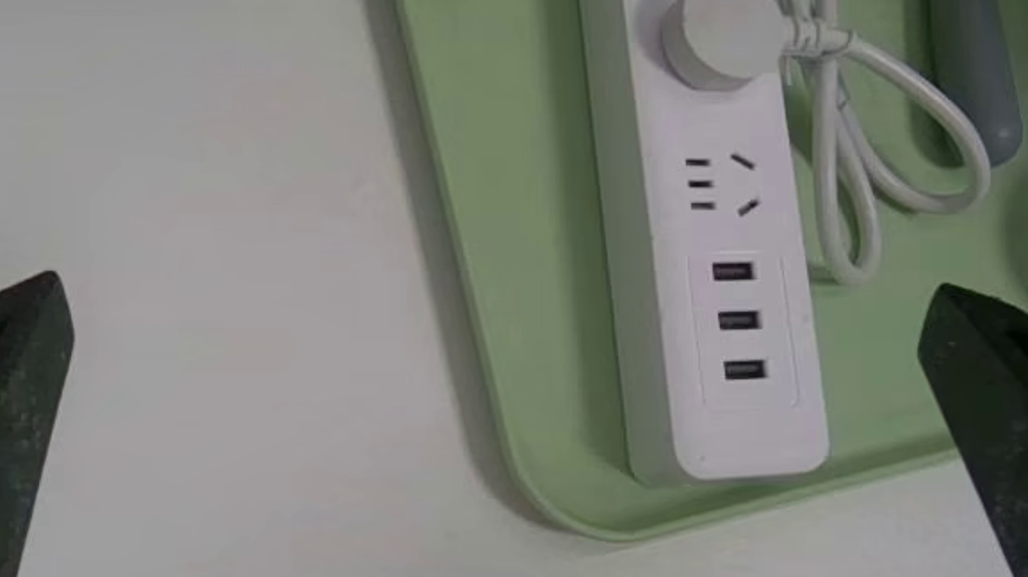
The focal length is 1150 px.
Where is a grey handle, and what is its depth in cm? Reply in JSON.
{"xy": [964, 0], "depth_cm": 37.5}
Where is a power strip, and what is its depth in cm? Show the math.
Pixel: (695, 157)
Edge pixels: (590, 100), (781, 79)
Span in pixels = √((781 - 590)² + (100 - 79)²) = 192 px
True span ≈ 5.5 cm
Distance from the camera = focal length · true span / span in pixels = 1150 · 5.5 / 192 = 32.9 cm
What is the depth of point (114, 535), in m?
0.302
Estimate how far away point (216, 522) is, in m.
0.309
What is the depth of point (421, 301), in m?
0.333
